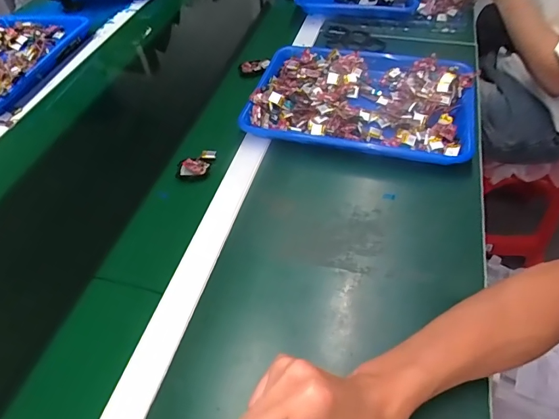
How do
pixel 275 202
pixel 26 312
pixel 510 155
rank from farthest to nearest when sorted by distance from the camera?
pixel 26 312
pixel 510 155
pixel 275 202

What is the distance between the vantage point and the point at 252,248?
498 millimetres

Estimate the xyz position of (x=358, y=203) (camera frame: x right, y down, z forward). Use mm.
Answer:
(102, -7, 532)

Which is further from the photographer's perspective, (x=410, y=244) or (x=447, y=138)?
(x=447, y=138)

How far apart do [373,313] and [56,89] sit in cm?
77.9

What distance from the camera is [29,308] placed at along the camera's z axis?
119.6 cm

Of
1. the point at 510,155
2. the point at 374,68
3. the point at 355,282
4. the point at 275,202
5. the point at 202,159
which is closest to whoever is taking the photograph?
the point at 355,282

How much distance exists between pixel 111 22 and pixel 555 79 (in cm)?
95.3

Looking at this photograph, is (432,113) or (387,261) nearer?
(387,261)

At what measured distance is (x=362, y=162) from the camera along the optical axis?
1.962 feet

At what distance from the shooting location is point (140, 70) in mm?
2704

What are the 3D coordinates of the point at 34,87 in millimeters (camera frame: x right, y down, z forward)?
(-445, -223, 748)

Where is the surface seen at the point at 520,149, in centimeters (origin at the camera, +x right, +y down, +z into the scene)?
(51.3, -12.8, 87.7)

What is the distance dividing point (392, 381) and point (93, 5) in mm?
1053

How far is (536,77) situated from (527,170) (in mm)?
220

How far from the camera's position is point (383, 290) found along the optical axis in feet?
1.477

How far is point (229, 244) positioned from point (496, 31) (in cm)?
84.5

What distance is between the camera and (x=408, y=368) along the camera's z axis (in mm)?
337

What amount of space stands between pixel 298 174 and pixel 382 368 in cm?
30.8

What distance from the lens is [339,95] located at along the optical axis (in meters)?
0.667

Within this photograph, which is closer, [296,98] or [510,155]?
[296,98]

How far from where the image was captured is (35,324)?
120.1 centimetres

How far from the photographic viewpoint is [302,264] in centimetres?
48.1
